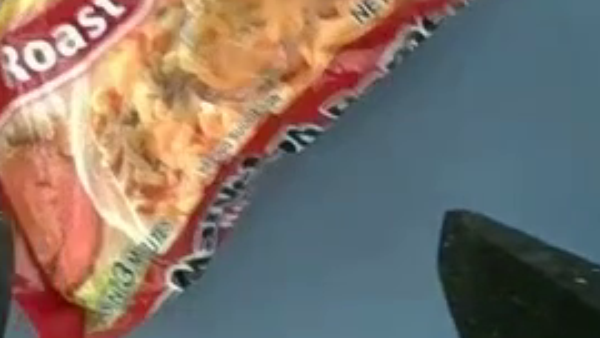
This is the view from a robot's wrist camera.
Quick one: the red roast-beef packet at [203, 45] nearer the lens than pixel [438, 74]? Yes
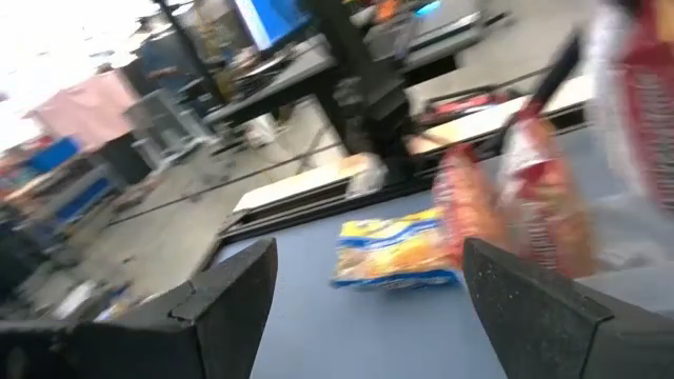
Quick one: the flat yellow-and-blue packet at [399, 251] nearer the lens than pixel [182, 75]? Yes
